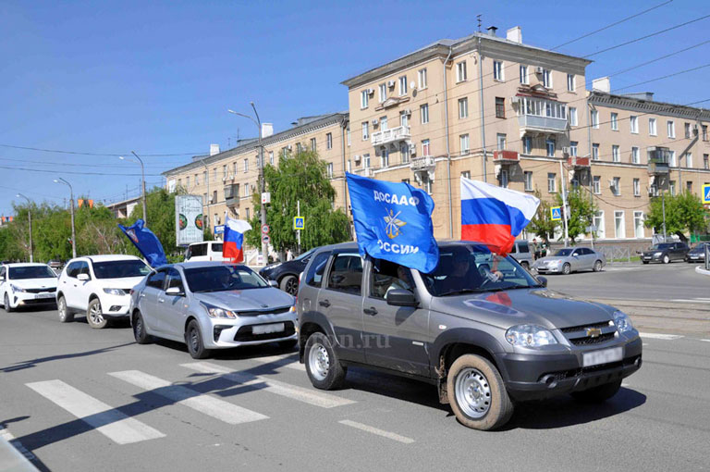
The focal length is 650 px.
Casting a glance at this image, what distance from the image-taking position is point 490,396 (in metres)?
5.86

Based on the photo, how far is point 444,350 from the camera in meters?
6.22

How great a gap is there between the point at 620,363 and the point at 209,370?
5953 mm

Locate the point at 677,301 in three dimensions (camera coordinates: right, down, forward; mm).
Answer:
(8491, 1718, 17234)

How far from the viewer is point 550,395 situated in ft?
18.3

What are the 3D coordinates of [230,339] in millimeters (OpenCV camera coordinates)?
(-1943, 1611, 10219)

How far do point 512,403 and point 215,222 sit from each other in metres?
74.5

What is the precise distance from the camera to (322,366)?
803cm

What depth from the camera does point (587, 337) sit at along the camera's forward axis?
571 cm

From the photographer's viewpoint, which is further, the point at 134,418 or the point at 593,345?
the point at 134,418

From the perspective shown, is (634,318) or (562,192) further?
(562,192)

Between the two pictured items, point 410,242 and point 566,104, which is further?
point 566,104

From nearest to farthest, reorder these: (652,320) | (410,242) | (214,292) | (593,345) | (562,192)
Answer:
(593,345) < (410,242) < (214,292) < (652,320) < (562,192)

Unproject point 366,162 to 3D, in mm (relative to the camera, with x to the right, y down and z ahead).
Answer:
(1019, -6480, 57656)

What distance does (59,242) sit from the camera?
76.0 m

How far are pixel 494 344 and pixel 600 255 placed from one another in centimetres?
3630

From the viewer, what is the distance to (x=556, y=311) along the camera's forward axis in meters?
5.81

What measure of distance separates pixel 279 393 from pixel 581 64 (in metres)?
53.7

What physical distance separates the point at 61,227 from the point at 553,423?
79125 mm

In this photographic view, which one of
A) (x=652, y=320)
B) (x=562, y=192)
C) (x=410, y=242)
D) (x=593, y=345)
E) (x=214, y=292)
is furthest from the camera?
(x=562, y=192)

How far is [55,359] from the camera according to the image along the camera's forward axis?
440 inches

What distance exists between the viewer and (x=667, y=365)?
881 cm

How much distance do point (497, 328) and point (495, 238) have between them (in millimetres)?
3717
